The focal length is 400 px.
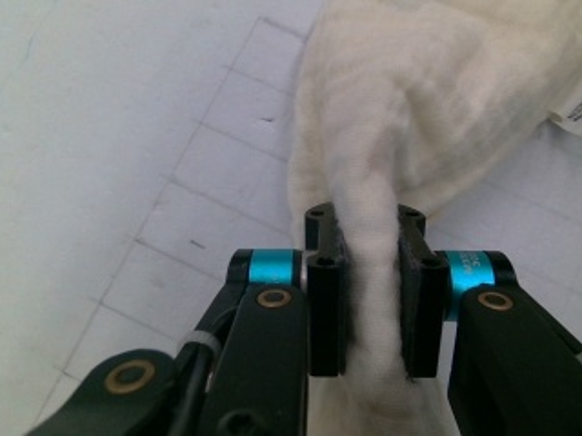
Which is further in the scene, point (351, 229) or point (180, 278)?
point (180, 278)

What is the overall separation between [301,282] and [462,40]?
5.9 centimetres

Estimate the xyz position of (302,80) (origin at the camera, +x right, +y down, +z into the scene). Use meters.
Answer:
(0.003, -0.038, 0.110)

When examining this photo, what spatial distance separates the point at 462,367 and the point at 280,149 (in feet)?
0.258

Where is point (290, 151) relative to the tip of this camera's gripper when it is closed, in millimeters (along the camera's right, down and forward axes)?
(-19, -27, 7)

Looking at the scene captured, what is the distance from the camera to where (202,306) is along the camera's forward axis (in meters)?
0.113

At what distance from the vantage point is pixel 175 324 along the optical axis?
0.112 meters

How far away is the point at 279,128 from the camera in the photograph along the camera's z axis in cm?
12.1

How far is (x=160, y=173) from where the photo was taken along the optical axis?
120mm

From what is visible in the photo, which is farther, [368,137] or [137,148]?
[137,148]

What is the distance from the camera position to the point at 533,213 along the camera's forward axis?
0.366 feet

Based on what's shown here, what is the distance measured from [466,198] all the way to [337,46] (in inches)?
2.35

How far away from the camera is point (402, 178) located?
82mm

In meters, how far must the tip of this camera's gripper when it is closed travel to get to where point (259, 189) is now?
0.033

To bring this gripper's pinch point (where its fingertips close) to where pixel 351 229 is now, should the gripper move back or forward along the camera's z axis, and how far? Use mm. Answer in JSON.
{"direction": "back", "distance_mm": 38}

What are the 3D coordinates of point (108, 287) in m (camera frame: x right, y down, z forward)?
(-0.051, 0.020, 0.115)

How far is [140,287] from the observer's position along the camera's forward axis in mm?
114

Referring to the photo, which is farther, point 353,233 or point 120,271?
point 120,271

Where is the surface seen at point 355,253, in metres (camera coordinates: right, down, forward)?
(0.012, 0.007, 0.075)

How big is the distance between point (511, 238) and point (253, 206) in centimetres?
7.6

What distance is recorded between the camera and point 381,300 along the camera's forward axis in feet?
0.241

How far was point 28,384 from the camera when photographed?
0.112 meters

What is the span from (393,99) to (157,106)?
79 millimetres

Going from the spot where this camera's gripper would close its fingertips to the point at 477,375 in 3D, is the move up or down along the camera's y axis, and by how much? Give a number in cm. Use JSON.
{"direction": "down", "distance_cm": 1.7}
